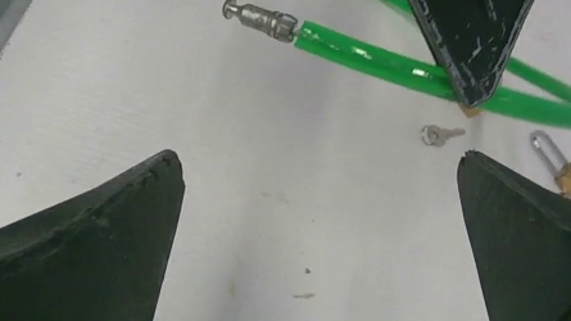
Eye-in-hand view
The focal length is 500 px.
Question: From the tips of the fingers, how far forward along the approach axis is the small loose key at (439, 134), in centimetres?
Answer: 18.1 cm

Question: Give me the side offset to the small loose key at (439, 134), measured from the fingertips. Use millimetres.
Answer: right by 101 mm

